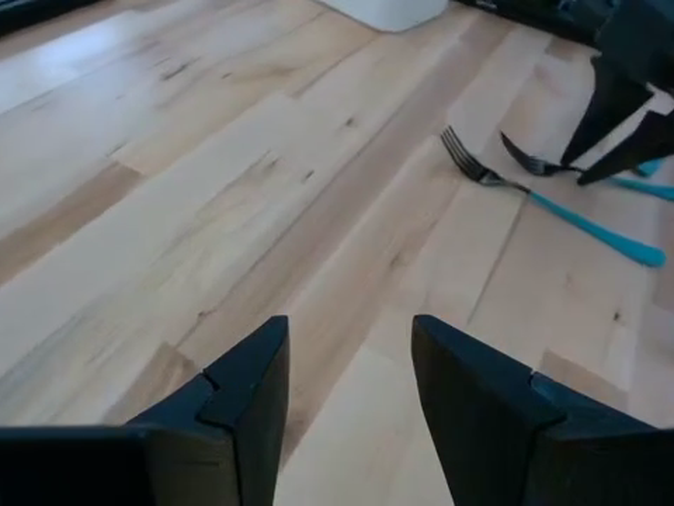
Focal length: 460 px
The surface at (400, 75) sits 440 millimeters from the camera.
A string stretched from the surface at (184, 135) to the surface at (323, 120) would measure 112 millimeters.
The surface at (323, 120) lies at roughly 375 millimeters from the camera.
